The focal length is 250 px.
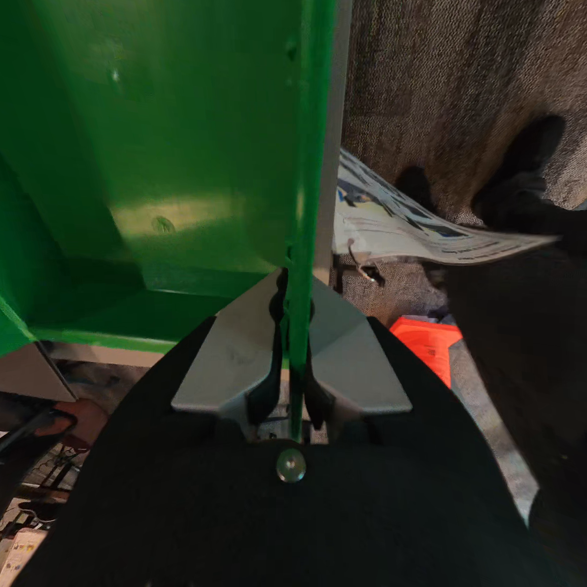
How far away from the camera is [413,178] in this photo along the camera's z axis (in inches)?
32.83

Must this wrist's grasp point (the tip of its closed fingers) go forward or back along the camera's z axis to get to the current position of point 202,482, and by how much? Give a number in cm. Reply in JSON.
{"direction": "back", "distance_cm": 10.5}

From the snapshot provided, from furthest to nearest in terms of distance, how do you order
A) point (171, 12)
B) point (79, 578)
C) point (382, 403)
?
point (171, 12), point (382, 403), point (79, 578)

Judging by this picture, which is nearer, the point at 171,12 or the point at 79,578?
the point at 79,578

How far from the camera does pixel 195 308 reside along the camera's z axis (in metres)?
0.179

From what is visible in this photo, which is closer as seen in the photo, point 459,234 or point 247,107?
point 247,107

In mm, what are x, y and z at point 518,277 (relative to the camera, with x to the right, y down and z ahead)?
(277, -20, 303)

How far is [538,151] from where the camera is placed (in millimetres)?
701

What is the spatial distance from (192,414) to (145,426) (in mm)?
11

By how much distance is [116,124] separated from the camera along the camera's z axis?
13.8cm

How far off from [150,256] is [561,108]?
3.616ft

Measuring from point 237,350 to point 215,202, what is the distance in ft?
0.360

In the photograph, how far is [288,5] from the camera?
10.7 centimetres

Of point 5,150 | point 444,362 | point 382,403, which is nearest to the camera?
point 382,403

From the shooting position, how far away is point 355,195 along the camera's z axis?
29.8cm

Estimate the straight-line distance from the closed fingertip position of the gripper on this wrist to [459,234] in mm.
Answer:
305

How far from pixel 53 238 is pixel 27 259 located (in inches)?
0.87

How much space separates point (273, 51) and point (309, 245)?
0.345 ft

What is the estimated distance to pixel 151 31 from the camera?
0.115 meters

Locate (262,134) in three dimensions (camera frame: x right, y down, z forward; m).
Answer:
(-0.017, -0.085, 0.132)

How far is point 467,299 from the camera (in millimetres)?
387

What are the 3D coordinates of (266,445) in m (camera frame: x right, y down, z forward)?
(-0.006, 0.032, 0.052)

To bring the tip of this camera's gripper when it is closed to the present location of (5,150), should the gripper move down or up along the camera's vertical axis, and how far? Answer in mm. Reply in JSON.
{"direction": "up", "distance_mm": 72}

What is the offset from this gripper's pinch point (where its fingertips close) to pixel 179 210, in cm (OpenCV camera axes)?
(-7.4, -3.9, 0.7)

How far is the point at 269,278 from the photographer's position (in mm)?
118

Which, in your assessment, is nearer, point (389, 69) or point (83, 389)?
point (389, 69)

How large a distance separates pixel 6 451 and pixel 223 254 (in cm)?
195.5
